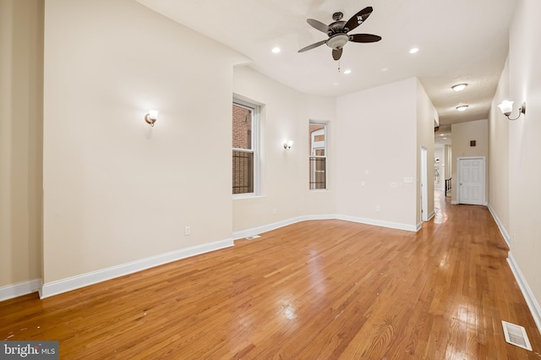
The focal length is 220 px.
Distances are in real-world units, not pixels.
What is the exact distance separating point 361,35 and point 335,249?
10.7ft

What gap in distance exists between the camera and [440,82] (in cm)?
536

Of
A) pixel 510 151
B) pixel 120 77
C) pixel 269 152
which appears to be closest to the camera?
pixel 120 77

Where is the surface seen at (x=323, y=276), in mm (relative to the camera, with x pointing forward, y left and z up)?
(2855, -679, -1244)

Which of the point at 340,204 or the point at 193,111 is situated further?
the point at 340,204

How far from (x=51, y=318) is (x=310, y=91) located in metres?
6.30

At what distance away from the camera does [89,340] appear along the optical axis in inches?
69.4

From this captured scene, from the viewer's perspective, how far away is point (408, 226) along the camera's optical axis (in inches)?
203

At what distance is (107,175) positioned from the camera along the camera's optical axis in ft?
8.98

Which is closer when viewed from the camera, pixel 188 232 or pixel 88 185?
pixel 88 185

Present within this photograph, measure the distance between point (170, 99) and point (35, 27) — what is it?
1.47m

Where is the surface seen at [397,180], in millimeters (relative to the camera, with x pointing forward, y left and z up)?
(5375, -3077, -10)

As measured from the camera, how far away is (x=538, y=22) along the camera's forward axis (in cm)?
210

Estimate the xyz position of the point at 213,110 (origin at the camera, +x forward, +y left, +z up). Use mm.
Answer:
(3801, 976, 1193)

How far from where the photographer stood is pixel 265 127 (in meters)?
5.09

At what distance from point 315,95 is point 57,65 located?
215 inches

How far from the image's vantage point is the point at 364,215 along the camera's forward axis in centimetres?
598

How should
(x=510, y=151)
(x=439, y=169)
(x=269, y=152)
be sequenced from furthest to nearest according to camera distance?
(x=439, y=169) > (x=269, y=152) > (x=510, y=151)

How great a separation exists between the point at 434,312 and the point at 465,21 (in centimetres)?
391

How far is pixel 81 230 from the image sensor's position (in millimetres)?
2578

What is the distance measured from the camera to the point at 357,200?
6.12m

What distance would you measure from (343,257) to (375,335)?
1.74 metres
